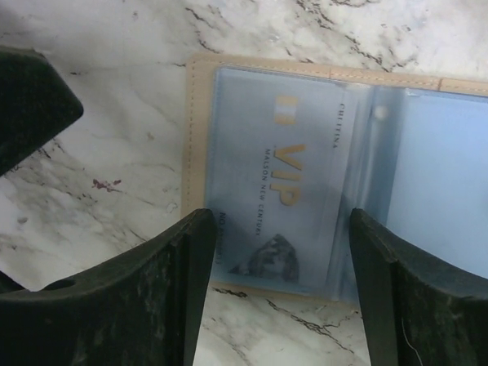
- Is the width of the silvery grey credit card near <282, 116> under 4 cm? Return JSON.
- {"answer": false}
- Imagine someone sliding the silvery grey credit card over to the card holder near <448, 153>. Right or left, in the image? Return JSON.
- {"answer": "right"}
